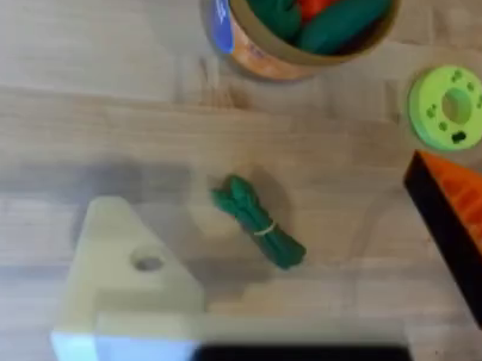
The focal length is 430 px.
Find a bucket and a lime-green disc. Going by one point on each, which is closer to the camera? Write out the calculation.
Bucket: at (260, 51), depth ≈ 32.1 cm
Lime-green disc: at (449, 99), depth ≈ 44.8 cm
Depths: 32.1 < 44.8
Closer: bucket
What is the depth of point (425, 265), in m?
0.430
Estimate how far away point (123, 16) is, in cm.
36.0
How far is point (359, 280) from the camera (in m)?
0.406
